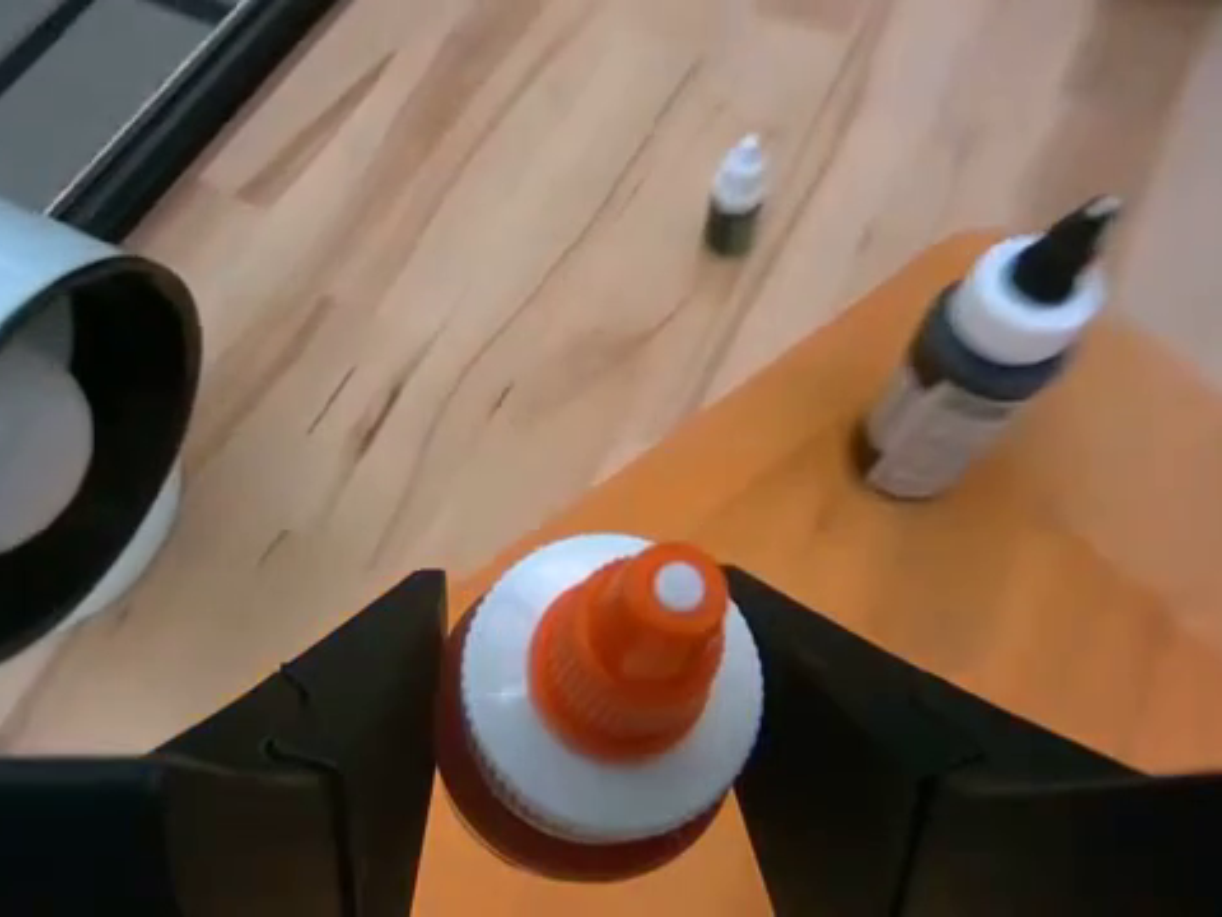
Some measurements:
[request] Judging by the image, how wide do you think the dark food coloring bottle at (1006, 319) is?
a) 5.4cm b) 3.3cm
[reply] b)
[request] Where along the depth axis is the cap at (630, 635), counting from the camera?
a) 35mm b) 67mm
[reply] b)
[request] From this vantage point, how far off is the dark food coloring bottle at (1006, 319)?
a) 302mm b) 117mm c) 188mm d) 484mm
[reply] c)
